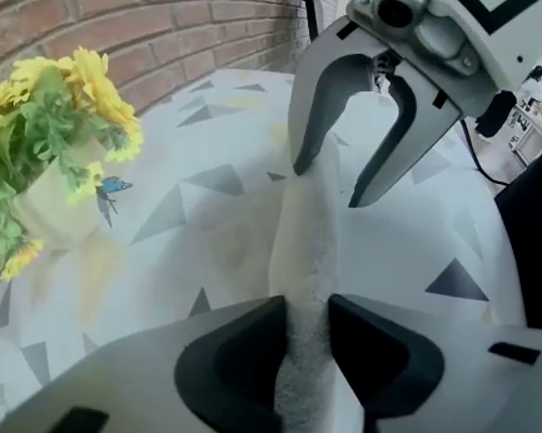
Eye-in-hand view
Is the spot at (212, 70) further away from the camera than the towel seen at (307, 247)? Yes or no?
yes

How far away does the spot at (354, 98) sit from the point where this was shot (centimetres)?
32.2 centimetres

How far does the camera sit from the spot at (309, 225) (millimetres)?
120 millimetres

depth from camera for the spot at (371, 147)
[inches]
8.9 inches

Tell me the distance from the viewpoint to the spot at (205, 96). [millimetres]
325 millimetres

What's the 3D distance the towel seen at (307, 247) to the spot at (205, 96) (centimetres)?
36.0 centimetres

